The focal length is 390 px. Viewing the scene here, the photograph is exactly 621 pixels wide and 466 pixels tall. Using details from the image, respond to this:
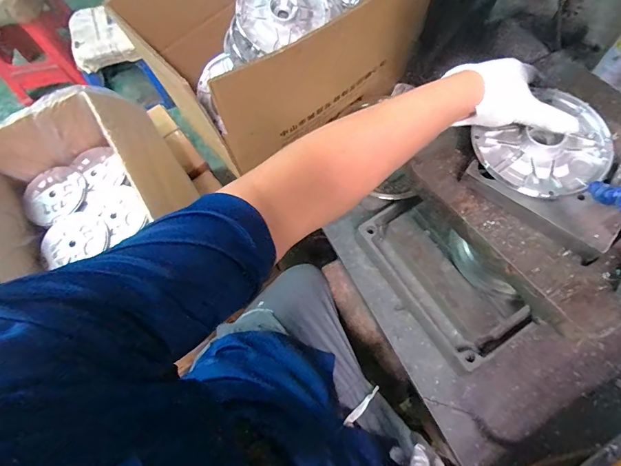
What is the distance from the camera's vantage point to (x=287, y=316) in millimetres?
722

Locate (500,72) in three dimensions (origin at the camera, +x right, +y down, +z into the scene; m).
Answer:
(0.195, -0.165, 0.398)

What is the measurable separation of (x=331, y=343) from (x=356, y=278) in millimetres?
129

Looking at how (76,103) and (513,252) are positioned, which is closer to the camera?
(513,252)

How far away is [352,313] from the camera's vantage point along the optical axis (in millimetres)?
1014

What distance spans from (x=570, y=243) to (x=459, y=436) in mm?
386

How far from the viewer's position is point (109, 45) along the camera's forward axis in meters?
1.48

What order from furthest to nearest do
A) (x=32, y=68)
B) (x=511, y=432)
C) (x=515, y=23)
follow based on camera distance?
(x=32, y=68) → (x=515, y=23) → (x=511, y=432)

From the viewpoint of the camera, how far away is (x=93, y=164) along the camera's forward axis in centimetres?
86.6

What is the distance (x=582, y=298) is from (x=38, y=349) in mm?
442

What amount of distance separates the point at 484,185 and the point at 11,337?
1.340 feet

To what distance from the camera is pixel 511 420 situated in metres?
0.61

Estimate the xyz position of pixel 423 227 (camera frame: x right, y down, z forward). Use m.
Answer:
(0.198, -0.010, 0.679)

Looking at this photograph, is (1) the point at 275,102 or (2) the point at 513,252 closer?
(2) the point at 513,252

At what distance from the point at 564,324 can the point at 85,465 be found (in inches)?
15.96

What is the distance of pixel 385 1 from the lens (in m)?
0.59

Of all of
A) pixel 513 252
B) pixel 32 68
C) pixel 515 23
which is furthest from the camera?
pixel 32 68

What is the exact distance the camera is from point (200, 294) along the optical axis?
27.8cm

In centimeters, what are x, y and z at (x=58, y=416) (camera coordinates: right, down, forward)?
(-12.3, 8.9, 18.9)

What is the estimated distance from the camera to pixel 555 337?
647 millimetres

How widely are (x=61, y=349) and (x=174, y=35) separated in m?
0.68

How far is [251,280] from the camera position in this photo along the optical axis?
30.4cm

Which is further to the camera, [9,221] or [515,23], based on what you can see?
[515,23]
